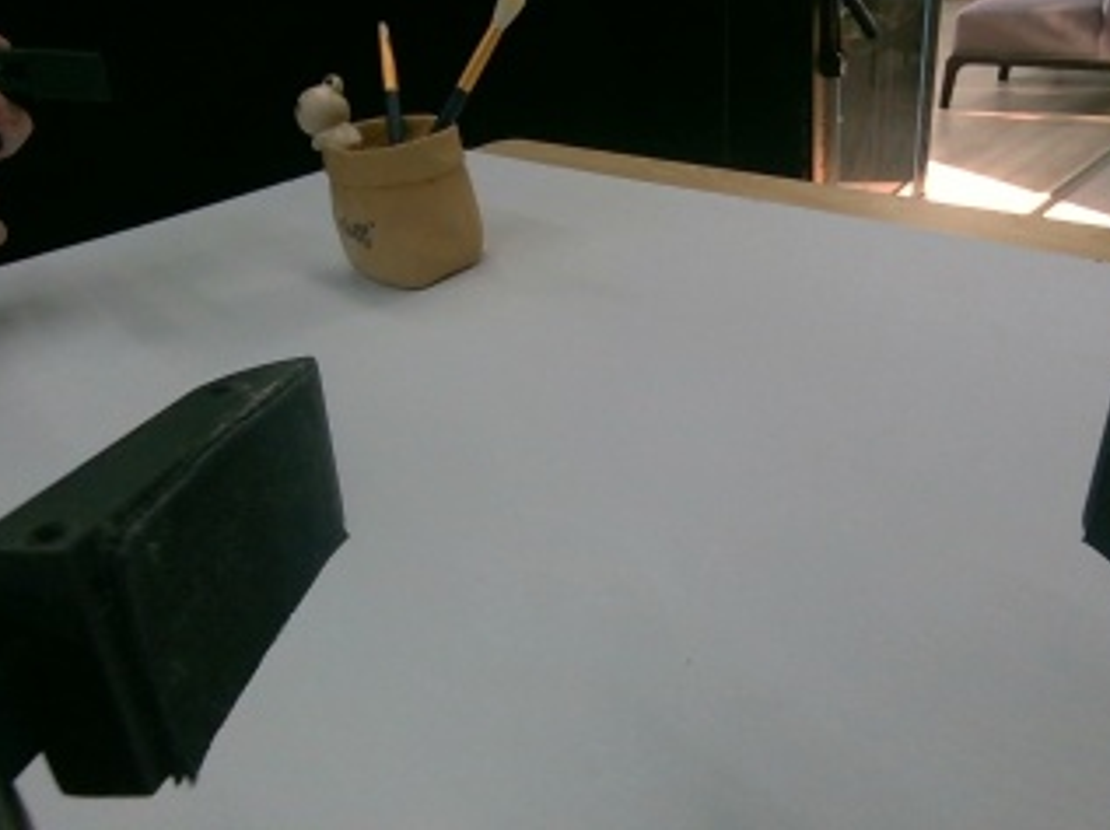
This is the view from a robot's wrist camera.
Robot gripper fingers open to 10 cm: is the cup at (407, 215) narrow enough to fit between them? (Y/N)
Y
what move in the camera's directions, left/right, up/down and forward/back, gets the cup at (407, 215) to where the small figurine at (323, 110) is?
left: 4.3 cm / up: 5.4 cm / back: 0.3 cm
